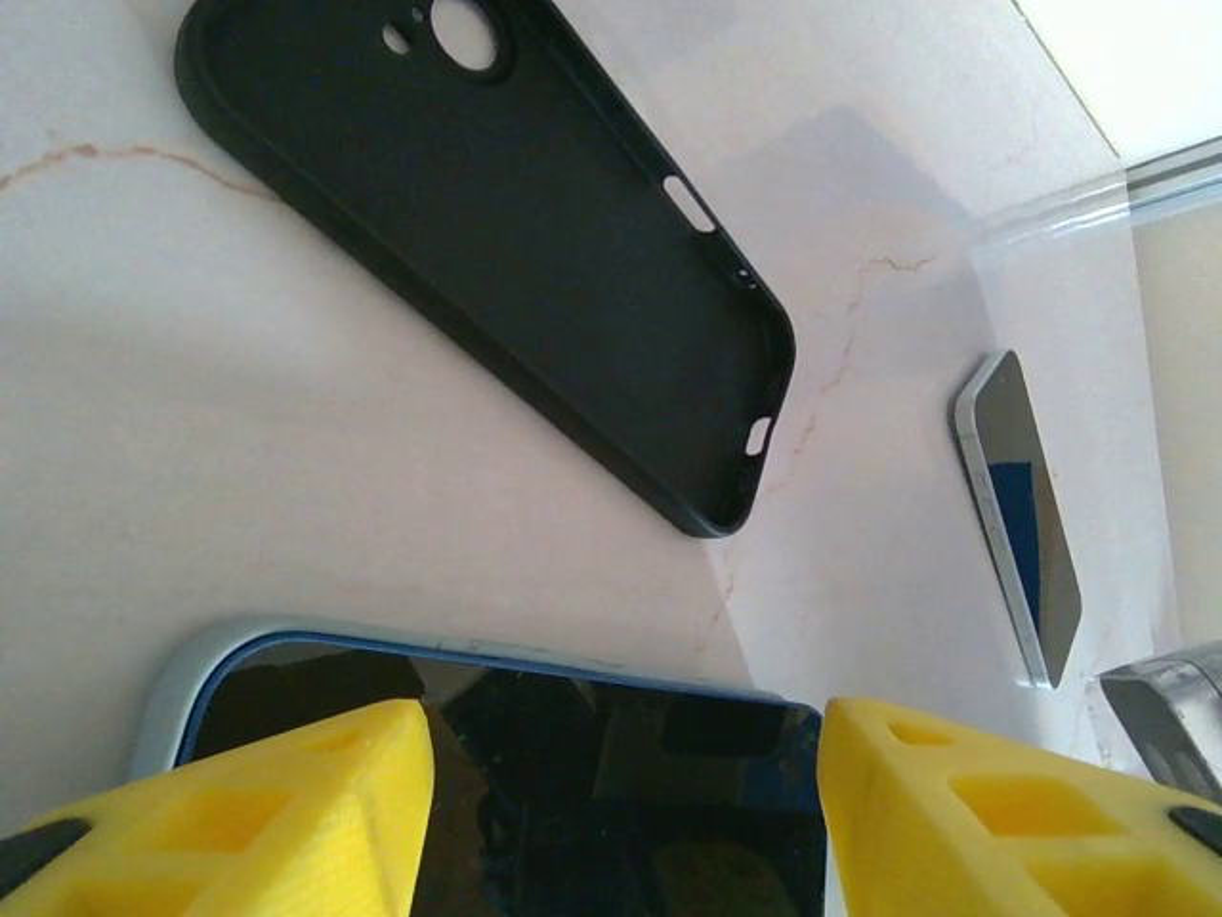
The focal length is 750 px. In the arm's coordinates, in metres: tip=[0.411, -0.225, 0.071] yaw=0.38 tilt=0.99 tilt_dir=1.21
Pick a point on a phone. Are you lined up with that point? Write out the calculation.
Phone: pixel (995, 419)
Spot straight below the gripper: (446, 712)
Error right in the picture: about 0.261 m
Error up in the picture: about 0.096 m
Picture right, in the arm's axes = (cos(yaw), sin(yaw)) = (cos(0.38), sin(0.38)) = (0.929, 0.371)
Picture up, in the arm's axes = (-sin(yaw), cos(yaw)) = (-0.371, 0.929)
Move = error right * picture right + error up * picture up = 0.261 * (0.929, 0.371) + 0.096 * (-0.371, 0.929) = (0.207, 0.186) m
New position = tip + move = (0.411, -0.225) + (0.207, 0.186) = (0.618, -0.039) m
Distance to move = sqrt(0.207^2 + 0.186^2) = 0.278 m
Lined up (within 0.02 m)? 0.278 >= 0.02, so no
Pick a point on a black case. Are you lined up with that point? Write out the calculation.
Black case: pixel (499, 191)
Spot straight below the gripper: (446, 712)
Error right in the picture: about 0.011 m
Error up in the picture: about 0.100 m
Picture right, in the arm's axes = (cos(yaw), sin(yaw)) = (cos(0.38), sin(0.38)) = (0.929, 0.371)
Picture up, in the arm's axes = (-sin(yaw), cos(yaw)) = (-0.371, 0.929)
Move = error right * picture right + error up * picture up = 0.011 * (0.929, 0.371) + 0.100 * (-0.371, 0.929) = (-0.027, 0.097) m
New position = tip + move = (0.411, -0.225) + (-0.027, 0.097) = (0.384, -0.128) m
Distance to move = sqrt((-0.027)^2 + 0.097^2) = 0.101 m
Lined up (within 0.02 m)? 0.101 >= 0.02, so no
